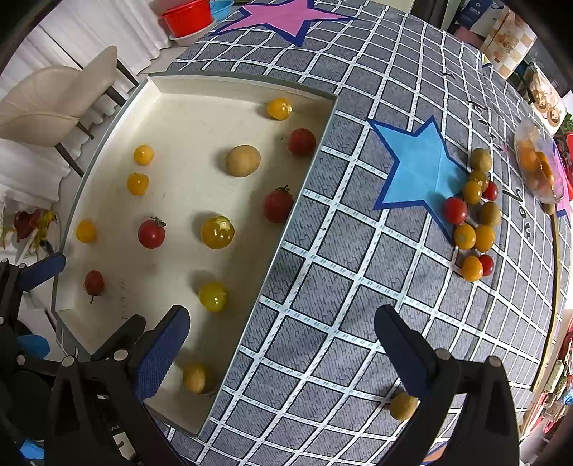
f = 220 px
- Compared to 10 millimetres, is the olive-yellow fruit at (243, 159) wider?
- yes
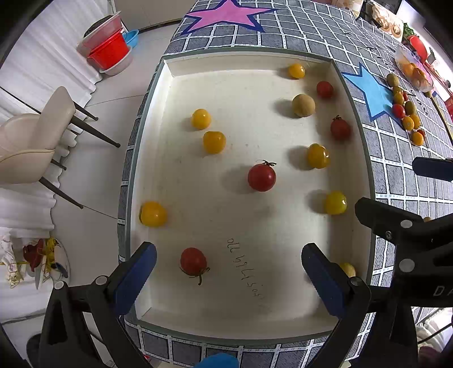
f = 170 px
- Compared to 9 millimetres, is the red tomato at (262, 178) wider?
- yes
